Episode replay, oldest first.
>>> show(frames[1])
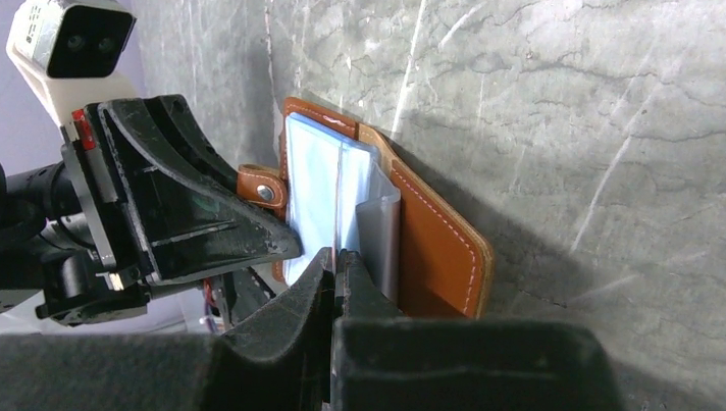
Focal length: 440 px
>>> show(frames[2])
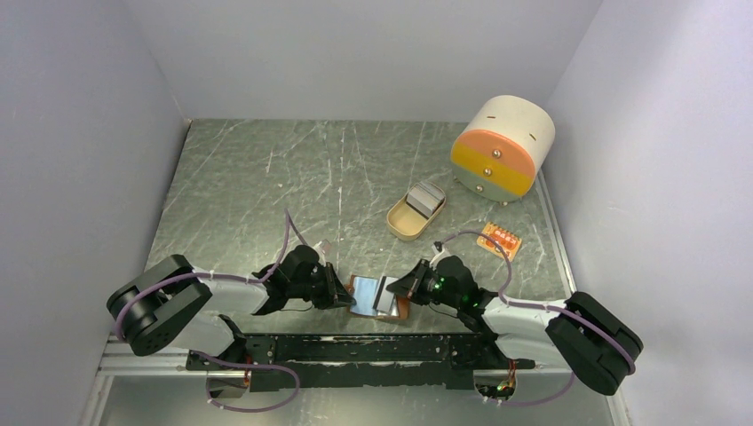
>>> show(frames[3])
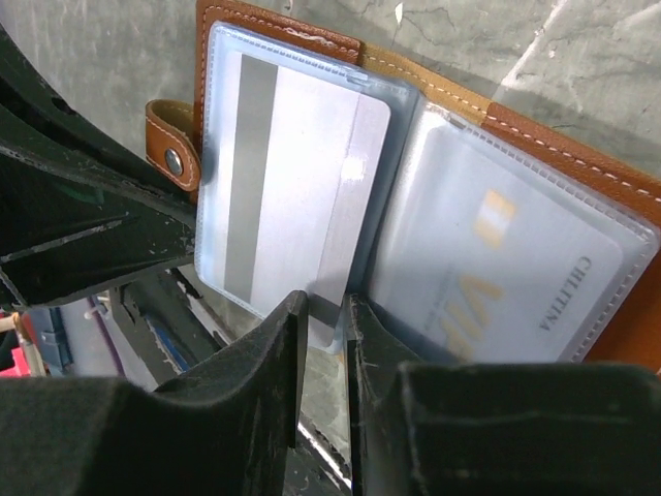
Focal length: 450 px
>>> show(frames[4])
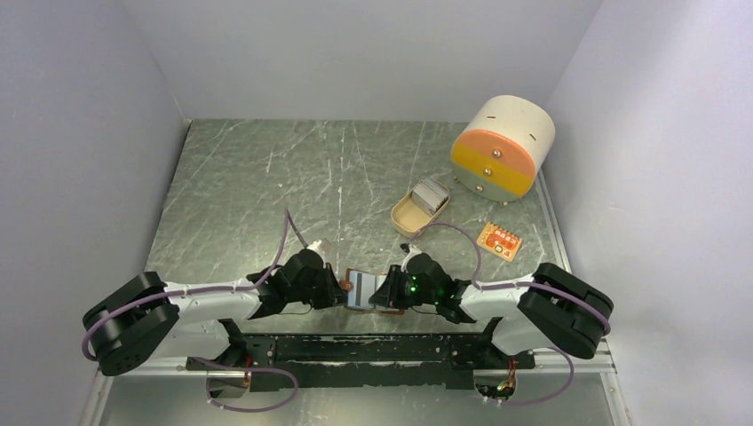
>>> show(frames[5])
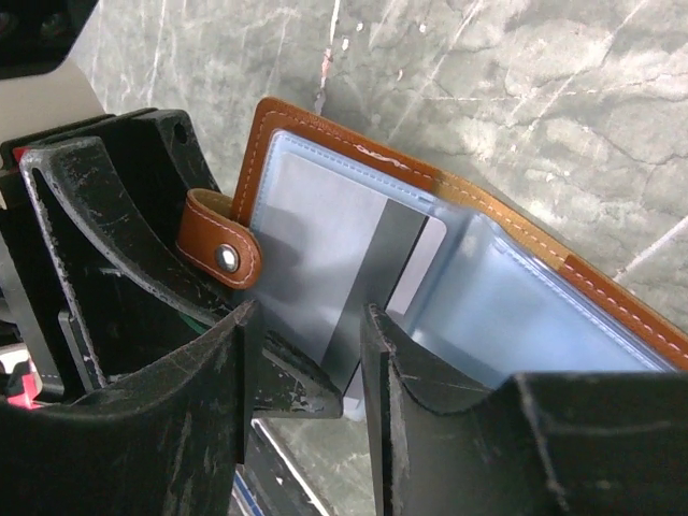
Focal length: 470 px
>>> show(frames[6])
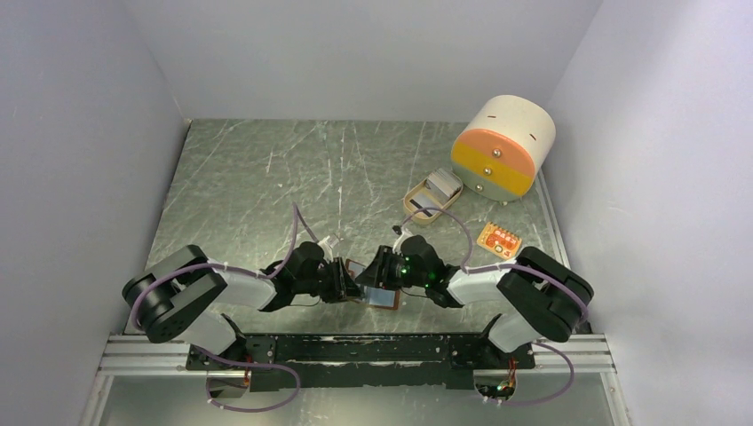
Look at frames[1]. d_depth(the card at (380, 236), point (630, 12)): 0.066 m
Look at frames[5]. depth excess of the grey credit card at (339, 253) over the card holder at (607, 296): 0.036 m
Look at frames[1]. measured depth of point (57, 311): 0.387 m
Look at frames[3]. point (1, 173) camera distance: 0.155 m
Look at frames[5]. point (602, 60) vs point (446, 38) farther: point (446, 38)
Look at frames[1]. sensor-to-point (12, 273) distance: 0.284 m
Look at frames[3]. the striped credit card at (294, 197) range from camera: 0.135 m
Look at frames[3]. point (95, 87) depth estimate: 0.324 m
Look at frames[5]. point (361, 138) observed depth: 0.136 m
